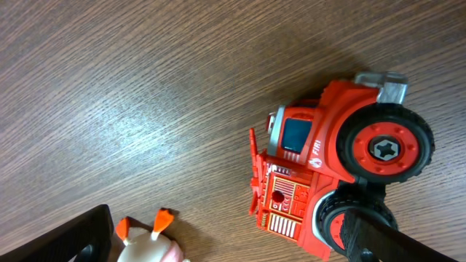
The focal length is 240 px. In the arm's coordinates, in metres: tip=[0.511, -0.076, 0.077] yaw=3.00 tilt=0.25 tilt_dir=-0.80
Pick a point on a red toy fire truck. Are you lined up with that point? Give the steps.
Red toy fire truck: pixel (352, 142)
Going straight down, the gripper lands at: (250, 157)
Error right in the image: about 0.048 m
Error up in the image: about 0.028 m
Image right, in the arm's axes = (cos(yaw), sin(yaw)) = (cos(3.00), sin(3.00)) = (-0.990, 0.141)
Image up, in the arm's axes = (-sin(yaw), cos(yaw)) = (-0.141, -0.990)
Move = error right * image right + error up * image up = 0.048 * (-0.990, 0.141) + 0.028 * (-0.141, -0.990) = (-0.051, -0.021) m
New position = tip + move = (0.511, -0.076) + (-0.051, -0.021) = (0.460, -0.097) m
Length of the move = sqrt((-0.051)^2 + (-0.021)^2) = 0.055 m
Lined up (within 0.02 m)? 0.055 >= 0.02, so no
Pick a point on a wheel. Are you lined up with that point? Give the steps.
Wheel: pixel (386, 148)
Going straight down, the gripper lands at: (250, 157)
Error right in the image: about 0.060 m
Error up in the image: about 0.028 m
Image right, in the arm's axes = (cos(yaw), sin(yaw)) = (cos(3.00), sin(3.00)) = (-0.990, 0.141)
Image up, in the arm's axes = (-sin(yaw), cos(yaw)) = (-0.141, -0.990)
Move = error right * image right + error up * image up = 0.060 * (-0.990, 0.141) + 0.028 * (-0.141, -0.990) = (-0.063, -0.019) m
New position = tip + move = (0.511, -0.076) + (-0.063, -0.019) = (0.448, -0.095) m
Length of the move = sqrt((-0.063)^2 + (-0.019)^2) = 0.066 m
Lined up (within 0.02 m)? 0.066 >= 0.02, so no
